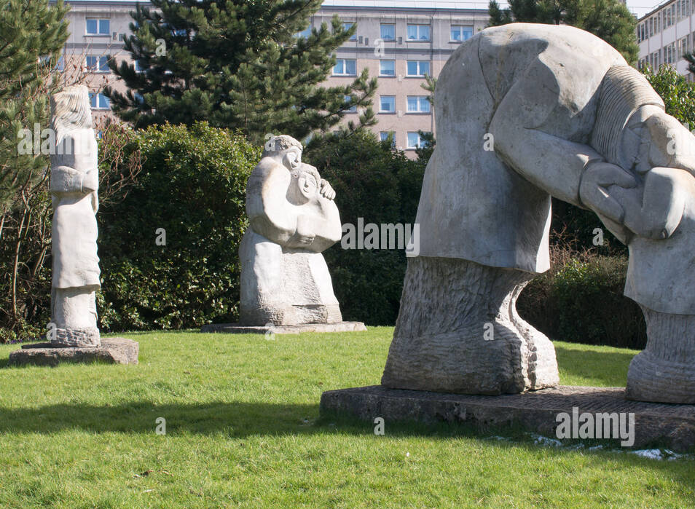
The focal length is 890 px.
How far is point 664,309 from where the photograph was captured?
17.7 feet

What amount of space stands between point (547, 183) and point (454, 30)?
40.1 meters

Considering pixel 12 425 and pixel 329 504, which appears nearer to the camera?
pixel 329 504

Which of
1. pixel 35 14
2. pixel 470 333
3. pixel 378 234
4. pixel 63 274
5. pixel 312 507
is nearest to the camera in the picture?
pixel 312 507

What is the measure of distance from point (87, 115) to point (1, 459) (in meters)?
5.47

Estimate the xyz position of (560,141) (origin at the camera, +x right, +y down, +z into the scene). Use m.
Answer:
(1.36, -0.72, 5.64)

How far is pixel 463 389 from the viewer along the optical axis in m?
6.03

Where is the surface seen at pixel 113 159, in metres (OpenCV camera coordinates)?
(-4.08, -1.66, 15.63)

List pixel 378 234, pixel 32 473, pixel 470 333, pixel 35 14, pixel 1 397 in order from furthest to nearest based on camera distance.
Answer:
pixel 378 234 > pixel 35 14 > pixel 1 397 > pixel 470 333 > pixel 32 473

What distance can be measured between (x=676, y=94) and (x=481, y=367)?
13497 mm

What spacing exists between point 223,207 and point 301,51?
9367mm

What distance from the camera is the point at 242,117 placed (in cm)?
2186

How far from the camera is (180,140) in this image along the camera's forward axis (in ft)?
52.7

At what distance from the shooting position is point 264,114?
22.1 meters

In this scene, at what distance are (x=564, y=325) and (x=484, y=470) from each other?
1036cm

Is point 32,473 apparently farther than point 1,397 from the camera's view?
No

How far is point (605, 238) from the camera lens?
17.6m

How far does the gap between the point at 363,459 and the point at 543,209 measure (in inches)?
89.2

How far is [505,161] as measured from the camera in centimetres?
592

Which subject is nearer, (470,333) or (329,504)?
(329,504)

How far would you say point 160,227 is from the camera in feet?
52.4

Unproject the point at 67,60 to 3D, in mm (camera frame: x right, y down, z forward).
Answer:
(-5324, -3685, 17142)

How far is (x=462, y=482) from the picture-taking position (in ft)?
15.1
